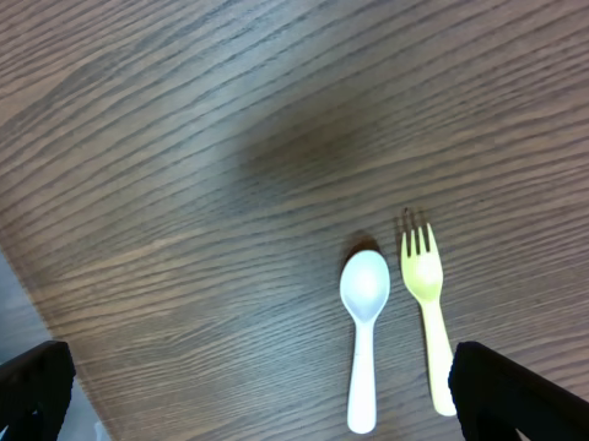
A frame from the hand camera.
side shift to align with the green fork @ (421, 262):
Right 0.107 metres.
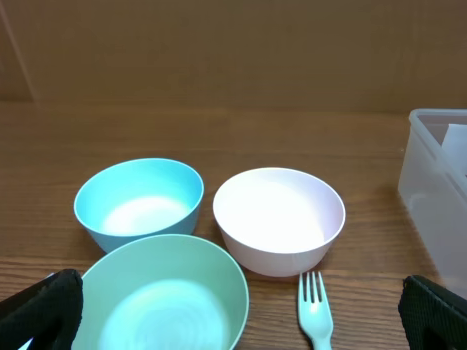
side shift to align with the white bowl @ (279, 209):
Right 0.038 metres.
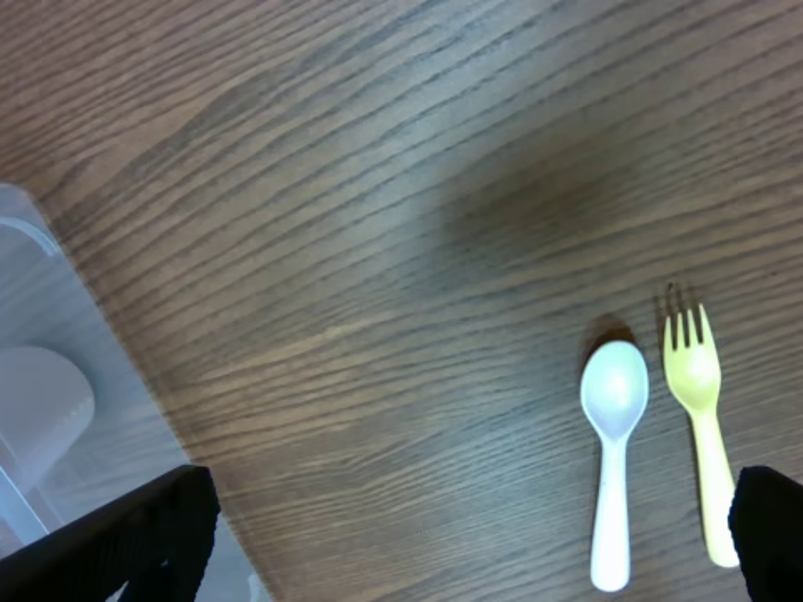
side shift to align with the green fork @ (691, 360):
Right 0.107 metres.
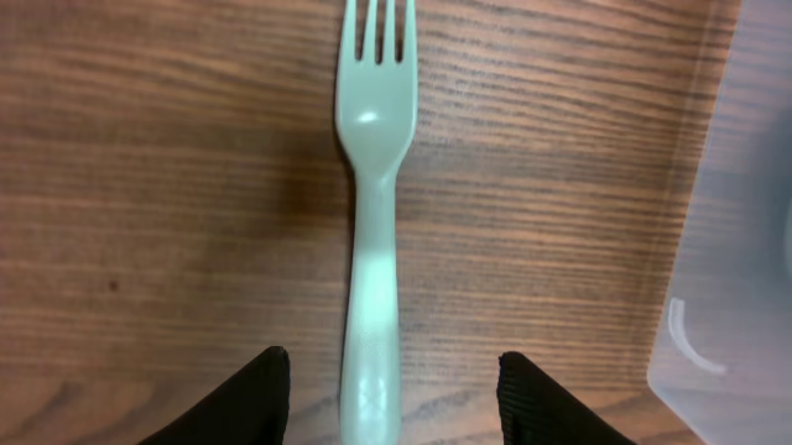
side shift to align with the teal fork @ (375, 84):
Left 0.006 metres.
